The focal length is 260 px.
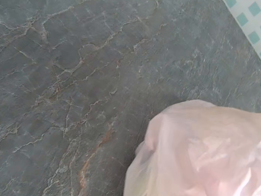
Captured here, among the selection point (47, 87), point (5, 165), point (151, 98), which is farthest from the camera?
point (151, 98)

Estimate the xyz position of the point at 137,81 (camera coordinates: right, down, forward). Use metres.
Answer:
(0.016, -0.027, 0.458)

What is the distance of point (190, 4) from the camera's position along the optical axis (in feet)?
1.91

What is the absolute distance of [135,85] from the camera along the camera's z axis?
0.45 m

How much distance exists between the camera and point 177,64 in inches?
19.87

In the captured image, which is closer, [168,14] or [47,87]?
[47,87]

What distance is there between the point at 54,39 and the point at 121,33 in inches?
4.19

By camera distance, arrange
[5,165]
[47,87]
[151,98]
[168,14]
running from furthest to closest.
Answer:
[168,14]
[151,98]
[47,87]
[5,165]

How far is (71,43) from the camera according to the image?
0.43 metres

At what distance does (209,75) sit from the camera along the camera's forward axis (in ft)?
1.74

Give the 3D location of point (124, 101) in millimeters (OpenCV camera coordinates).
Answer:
(-5, 4, 436)

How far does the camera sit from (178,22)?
54.7cm

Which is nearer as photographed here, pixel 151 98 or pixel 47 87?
pixel 47 87

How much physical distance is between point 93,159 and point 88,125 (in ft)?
0.15

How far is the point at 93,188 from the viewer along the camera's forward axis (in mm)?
378

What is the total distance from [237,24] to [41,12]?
458 mm

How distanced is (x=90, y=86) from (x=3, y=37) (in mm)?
118

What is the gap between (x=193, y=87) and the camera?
0.51 m

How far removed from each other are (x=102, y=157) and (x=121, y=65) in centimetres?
14.4

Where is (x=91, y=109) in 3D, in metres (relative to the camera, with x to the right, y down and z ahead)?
(-0.049, 0.014, 0.412)

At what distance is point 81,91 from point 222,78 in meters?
0.30

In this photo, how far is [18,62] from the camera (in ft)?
1.30

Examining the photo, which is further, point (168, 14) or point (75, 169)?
point (168, 14)
